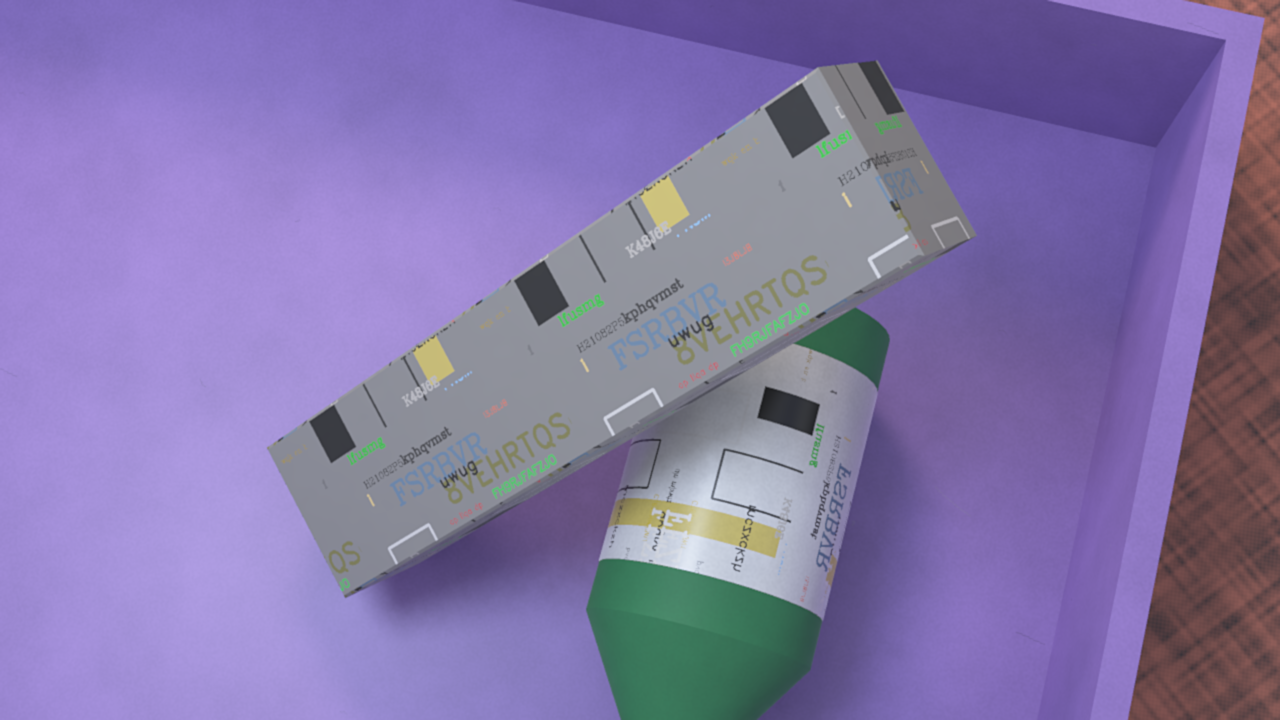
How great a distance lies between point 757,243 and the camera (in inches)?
14.80

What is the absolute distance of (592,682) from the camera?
1.555ft

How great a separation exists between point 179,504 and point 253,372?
0.043 meters

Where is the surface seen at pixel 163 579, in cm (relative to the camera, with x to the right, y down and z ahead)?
(-13.3, 6.1, 48.6)

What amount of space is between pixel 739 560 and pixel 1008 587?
0.095 meters

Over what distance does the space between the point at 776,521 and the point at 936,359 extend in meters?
0.093

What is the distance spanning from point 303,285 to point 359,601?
0.094m

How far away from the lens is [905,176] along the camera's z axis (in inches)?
14.56

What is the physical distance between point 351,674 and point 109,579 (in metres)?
0.074

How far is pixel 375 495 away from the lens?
444 millimetres

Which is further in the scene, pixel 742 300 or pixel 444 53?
pixel 444 53

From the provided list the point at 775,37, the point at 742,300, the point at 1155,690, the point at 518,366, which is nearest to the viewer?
the point at 742,300

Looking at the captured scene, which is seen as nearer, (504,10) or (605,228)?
(605,228)

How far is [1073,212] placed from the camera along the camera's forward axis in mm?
503

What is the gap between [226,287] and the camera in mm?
508

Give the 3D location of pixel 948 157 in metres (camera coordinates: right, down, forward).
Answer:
(0.090, -0.059, 0.509)

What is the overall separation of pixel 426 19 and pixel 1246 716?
30.8 cm

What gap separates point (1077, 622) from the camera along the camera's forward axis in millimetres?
443

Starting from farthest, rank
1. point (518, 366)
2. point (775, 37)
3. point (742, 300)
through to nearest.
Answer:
point (775, 37), point (518, 366), point (742, 300)

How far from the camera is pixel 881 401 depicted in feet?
1.611

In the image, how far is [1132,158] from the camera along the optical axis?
50.7 cm

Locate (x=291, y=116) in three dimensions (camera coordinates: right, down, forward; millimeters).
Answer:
(-104, -73, 521)
